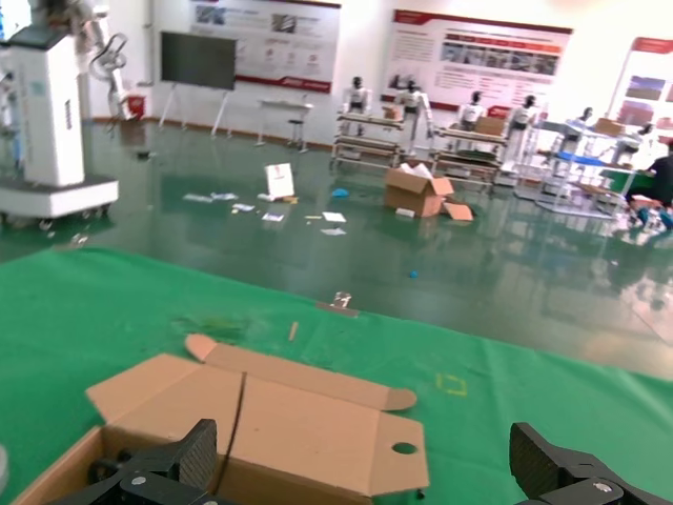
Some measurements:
Measure how much further back pixel (161, 147) is relative to pixel (496, 245).
A. 6.21 m
B. 3.28 m
C. 1.74 m
C.
Measure how much further back pixel (447, 133) is relative to pixel (1, 242).
A. 3.82 m
B. 2.23 m
A.
Measure how much further back pixel (364, 27) is relative to pixel (308, 457).
A. 3.13 m
B. 20.01 m
C. 5.81 m
D. 10.78 m
C.
how far is it pixel (572, 35) to pixel (308, 457)
A. 7.27 m
B. 21.67 m
C. 37.43 m
D. 12.55 m
A.
